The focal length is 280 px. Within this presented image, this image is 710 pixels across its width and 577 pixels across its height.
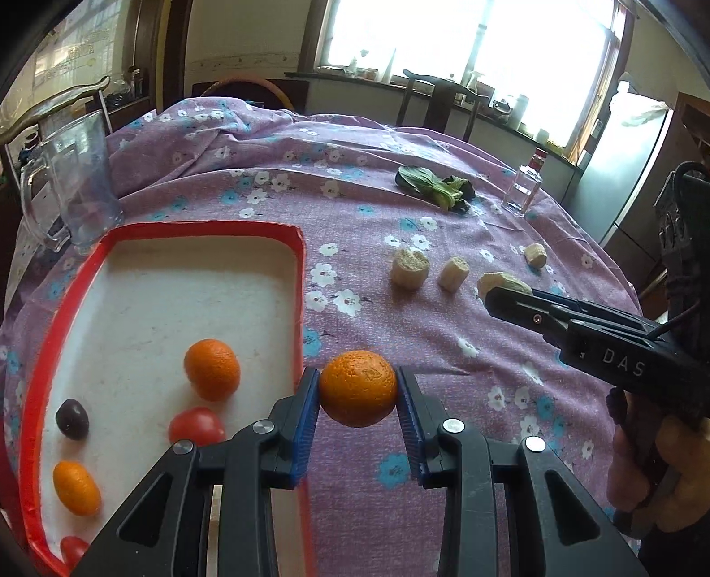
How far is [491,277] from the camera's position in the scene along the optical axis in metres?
0.165

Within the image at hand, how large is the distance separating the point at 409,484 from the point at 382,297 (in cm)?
14.9

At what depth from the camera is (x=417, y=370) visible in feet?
0.624

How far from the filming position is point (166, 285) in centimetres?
19.2

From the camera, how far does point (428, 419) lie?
2.98 inches

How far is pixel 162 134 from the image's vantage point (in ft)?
0.881

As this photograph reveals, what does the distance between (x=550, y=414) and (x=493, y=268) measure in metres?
0.181

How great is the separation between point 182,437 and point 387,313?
17.3 centimetres

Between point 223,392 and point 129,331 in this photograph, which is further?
point 129,331

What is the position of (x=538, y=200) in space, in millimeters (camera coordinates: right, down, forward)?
(368, -184, 449)

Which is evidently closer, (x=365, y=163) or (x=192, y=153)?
(x=192, y=153)

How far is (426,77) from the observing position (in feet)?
3.520

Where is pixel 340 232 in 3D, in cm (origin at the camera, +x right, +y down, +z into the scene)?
(-1.5, -5.9, 28.7)

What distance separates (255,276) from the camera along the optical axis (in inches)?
8.60

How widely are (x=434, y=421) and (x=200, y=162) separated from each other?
404mm

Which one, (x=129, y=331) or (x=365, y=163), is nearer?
(x=129, y=331)

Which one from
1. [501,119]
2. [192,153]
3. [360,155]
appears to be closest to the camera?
[192,153]

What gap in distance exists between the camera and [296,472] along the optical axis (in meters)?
0.060

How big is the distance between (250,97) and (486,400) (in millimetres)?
1798

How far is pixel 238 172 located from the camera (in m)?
0.307

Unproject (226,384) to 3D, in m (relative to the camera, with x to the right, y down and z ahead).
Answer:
(-0.071, 0.052, 0.133)

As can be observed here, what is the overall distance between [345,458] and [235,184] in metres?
0.317

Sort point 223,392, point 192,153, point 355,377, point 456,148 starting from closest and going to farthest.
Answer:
point 355,377 < point 223,392 < point 192,153 < point 456,148
